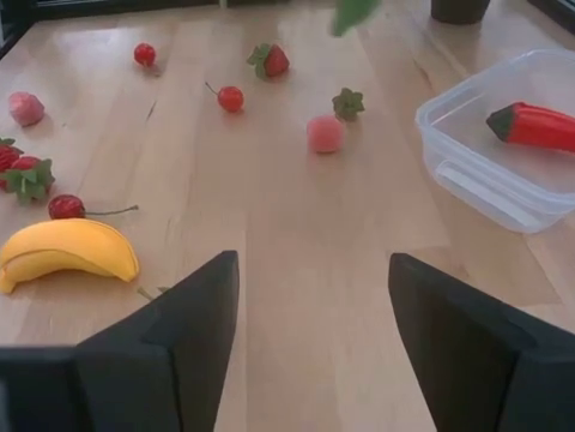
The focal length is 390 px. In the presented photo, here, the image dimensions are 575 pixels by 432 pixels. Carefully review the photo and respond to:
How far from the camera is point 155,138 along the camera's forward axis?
1.193ft

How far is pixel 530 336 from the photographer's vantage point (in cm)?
6.4

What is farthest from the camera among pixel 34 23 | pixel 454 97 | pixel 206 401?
pixel 34 23

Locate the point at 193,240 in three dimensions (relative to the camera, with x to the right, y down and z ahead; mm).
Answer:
(-68, 18, 276)

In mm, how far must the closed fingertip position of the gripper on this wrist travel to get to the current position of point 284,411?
119

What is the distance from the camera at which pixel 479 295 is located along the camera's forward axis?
8.0cm

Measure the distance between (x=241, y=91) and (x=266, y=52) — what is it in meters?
0.069

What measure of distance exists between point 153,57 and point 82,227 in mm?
296

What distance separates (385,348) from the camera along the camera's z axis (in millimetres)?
217

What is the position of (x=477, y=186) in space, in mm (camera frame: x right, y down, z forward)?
(129, -20, 266)

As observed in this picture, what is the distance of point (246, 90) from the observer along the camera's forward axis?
41.2 centimetres

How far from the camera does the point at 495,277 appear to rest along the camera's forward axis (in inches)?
9.61

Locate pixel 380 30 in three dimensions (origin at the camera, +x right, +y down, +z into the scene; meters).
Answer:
(0.119, -0.237, 0.497)

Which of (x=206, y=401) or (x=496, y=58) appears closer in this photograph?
(x=206, y=401)

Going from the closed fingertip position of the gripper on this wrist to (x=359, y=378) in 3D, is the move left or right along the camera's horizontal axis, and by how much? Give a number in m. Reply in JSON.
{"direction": "right", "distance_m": 0.031}

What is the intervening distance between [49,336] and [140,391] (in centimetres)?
22.5

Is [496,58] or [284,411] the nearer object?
[284,411]

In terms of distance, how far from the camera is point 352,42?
1.568 ft

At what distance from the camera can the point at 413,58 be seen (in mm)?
444

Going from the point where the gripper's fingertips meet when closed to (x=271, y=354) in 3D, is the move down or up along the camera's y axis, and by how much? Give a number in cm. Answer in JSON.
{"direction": "down", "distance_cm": 5.9}

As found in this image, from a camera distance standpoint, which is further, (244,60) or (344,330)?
(244,60)

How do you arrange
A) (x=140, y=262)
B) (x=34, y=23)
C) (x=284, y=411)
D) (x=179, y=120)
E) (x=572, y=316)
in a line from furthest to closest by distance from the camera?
(x=34, y=23) > (x=179, y=120) > (x=140, y=262) > (x=572, y=316) > (x=284, y=411)

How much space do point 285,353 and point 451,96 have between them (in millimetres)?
226

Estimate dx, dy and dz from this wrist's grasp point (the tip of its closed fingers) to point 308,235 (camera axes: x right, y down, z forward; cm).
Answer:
(0.7, -0.5, 16.5)

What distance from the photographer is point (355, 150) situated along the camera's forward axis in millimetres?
336

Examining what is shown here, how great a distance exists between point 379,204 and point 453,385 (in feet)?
0.730

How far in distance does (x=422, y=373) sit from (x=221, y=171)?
264mm
